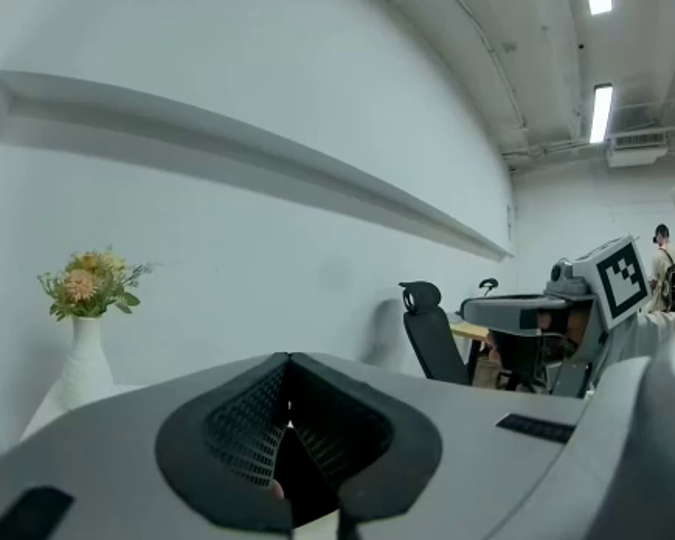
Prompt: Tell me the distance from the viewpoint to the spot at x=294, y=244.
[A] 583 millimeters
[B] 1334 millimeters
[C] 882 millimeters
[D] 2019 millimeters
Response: [C] 882 millimeters

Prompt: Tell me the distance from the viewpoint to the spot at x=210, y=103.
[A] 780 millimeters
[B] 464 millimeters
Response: [B] 464 millimeters

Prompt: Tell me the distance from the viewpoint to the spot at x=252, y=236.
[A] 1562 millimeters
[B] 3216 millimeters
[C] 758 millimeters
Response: [C] 758 millimeters

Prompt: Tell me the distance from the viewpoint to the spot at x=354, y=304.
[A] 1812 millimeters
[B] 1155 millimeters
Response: [B] 1155 millimeters

